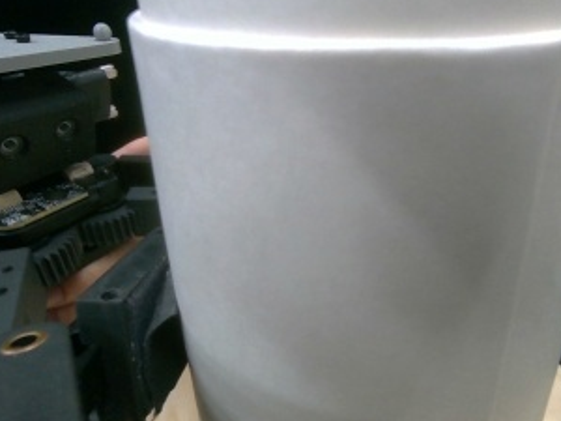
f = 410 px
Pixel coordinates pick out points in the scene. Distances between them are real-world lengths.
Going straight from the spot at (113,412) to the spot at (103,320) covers 17 mm.
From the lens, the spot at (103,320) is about 67 mm away.
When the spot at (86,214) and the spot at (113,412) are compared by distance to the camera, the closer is the spot at (113,412).
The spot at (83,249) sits 164 mm from the camera.
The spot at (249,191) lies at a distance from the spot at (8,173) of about 140 mm.
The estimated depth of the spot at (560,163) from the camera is 40 mm.
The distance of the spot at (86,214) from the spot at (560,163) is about 164 mm.
